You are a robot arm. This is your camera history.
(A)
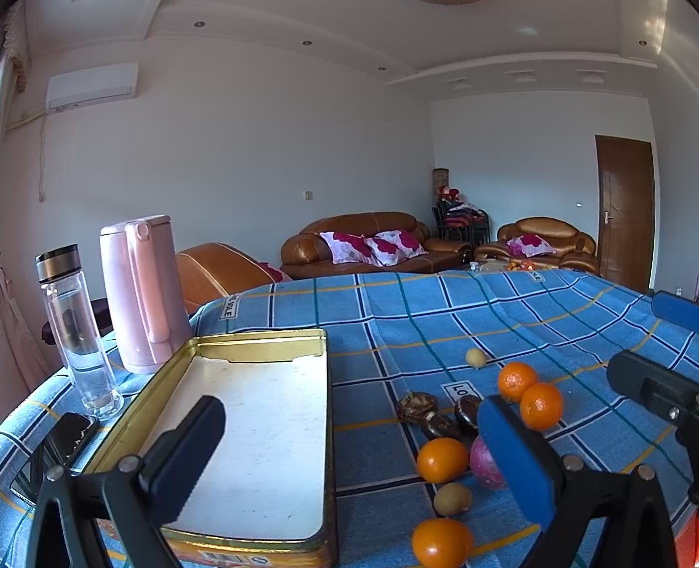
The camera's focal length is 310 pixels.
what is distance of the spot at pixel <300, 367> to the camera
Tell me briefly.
It's about 37.4 centimeters away.
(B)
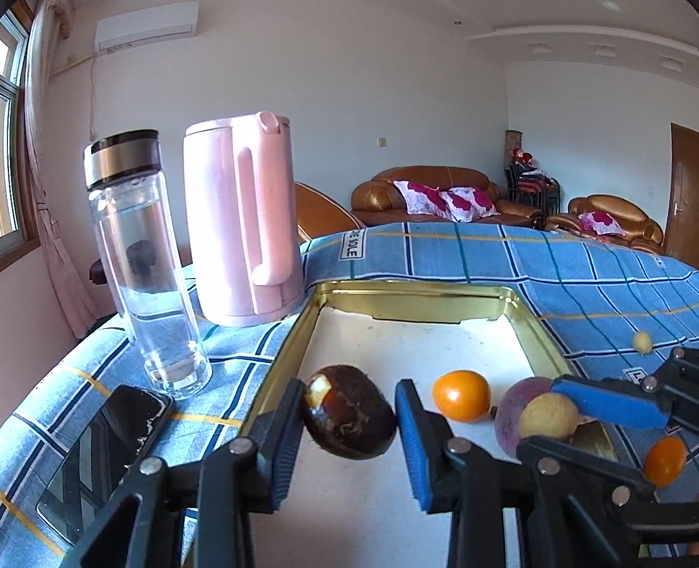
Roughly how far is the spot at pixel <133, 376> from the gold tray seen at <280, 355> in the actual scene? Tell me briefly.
approx 17.2 centimeters
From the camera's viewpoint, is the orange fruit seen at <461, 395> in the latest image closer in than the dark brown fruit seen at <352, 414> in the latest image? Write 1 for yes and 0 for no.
0
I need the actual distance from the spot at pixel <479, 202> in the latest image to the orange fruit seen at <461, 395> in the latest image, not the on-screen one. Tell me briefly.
I'd say 301.0 centimeters.
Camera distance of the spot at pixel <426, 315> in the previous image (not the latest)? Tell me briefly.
Roughly 50.3 centimeters.
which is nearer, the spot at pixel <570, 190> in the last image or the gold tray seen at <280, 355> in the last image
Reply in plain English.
Looks like the gold tray seen at <280, 355> in the last image.
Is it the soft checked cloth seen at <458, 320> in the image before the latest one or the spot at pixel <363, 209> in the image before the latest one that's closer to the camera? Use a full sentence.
I'd say the soft checked cloth seen at <458, 320> in the image before the latest one.
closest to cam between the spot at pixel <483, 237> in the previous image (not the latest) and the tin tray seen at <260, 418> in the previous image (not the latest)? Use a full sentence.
The nearer one is the tin tray seen at <260, 418> in the previous image (not the latest).
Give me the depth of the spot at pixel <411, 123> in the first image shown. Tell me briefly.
Maybe 401.5 centimeters.
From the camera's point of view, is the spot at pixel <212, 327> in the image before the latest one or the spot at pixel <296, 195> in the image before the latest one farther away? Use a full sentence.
The spot at pixel <296, 195> in the image before the latest one is further.
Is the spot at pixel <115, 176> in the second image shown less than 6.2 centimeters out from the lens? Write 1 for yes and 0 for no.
0
